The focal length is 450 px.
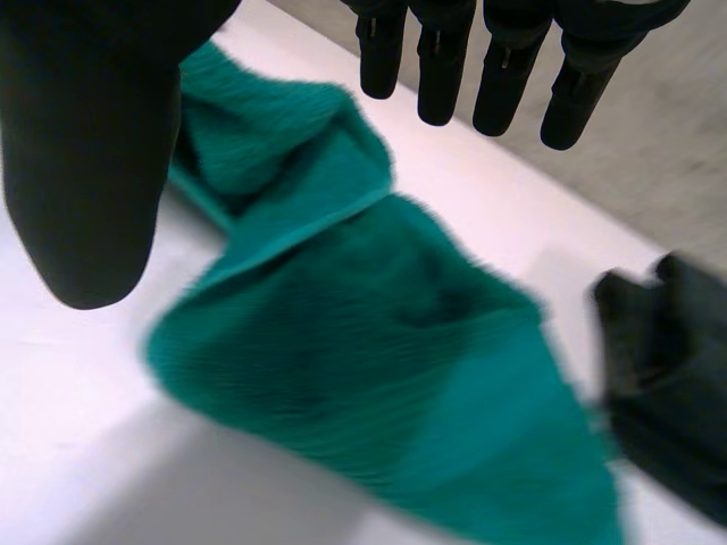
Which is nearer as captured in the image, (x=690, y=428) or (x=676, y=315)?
(x=690, y=428)

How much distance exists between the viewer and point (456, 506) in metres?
0.184

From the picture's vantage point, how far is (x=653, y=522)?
22.8cm

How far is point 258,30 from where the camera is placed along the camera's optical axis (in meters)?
0.587

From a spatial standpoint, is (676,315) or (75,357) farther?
(676,315)

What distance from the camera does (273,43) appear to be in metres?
0.571

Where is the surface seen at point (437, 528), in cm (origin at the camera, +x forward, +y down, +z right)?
(18.4, 10.8, 3.2)

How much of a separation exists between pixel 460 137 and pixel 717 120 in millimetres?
297

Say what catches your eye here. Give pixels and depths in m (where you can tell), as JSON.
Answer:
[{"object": "green towel", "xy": [386, 376]}, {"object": "dark cloth", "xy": [670, 387], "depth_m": 0.227}]

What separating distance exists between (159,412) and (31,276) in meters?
0.088

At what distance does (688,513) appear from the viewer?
0.242m

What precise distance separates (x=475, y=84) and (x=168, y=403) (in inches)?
24.03

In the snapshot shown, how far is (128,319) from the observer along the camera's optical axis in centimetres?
19.8

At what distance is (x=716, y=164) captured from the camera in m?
0.539

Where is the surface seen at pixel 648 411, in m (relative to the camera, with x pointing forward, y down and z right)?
(0.240, 0.077, 0.156)

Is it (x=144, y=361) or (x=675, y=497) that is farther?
(x=675, y=497)

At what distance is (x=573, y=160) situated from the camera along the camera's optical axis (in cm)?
61.5

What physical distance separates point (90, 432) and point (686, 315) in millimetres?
323
